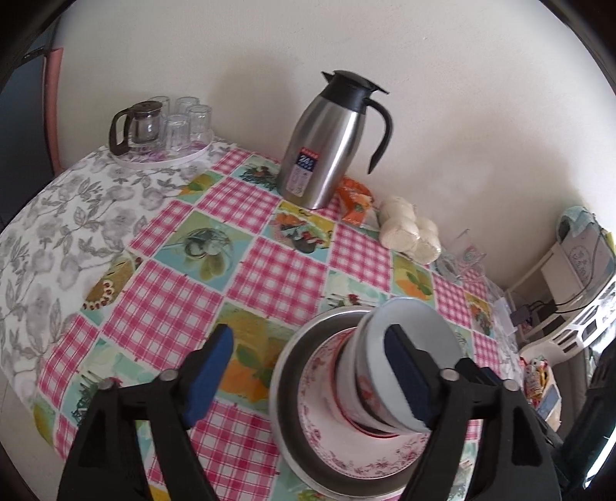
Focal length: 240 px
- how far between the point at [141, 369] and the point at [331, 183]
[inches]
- Just about 17.0 inches.
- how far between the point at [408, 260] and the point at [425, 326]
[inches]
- Just about 12.6 inches.
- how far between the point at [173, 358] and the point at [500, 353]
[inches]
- Just about 26.8 inches.
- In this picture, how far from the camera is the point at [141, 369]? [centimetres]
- Its depth is about 19.4 centimetres.
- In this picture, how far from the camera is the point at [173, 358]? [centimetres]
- About 21.8 centimetres.
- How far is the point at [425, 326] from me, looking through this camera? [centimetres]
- Estimated at 18.8 centimetres.
